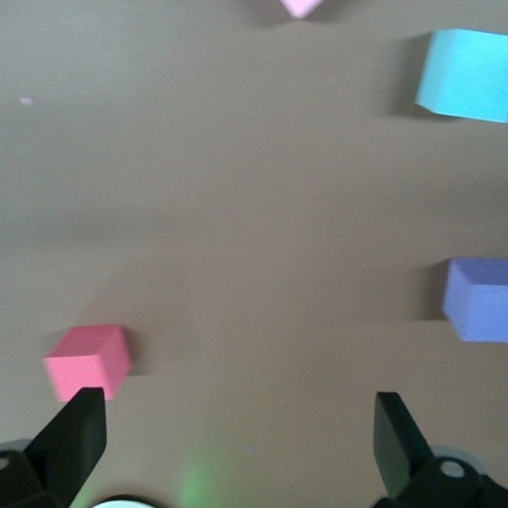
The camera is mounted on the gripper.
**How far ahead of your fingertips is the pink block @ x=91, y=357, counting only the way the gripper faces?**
11.9 inches

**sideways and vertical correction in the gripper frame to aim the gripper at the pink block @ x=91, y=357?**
left by 6.9 inches; down by 3.3 inches

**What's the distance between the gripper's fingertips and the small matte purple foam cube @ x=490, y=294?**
13.1 inches

